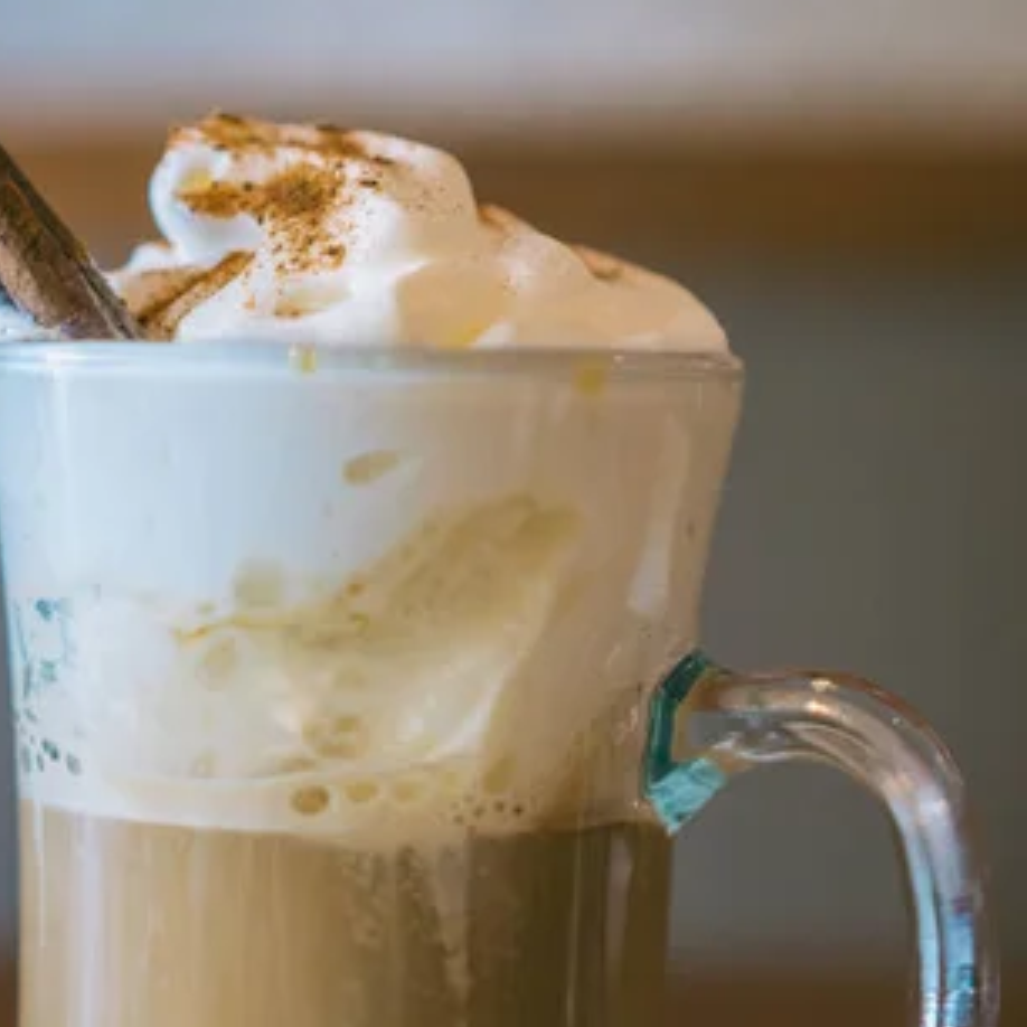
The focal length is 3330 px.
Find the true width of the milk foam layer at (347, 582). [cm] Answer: ~6.9 cm
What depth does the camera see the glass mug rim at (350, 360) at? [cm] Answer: ~32.7 cm
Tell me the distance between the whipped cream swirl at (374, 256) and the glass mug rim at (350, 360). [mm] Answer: ~21 mm
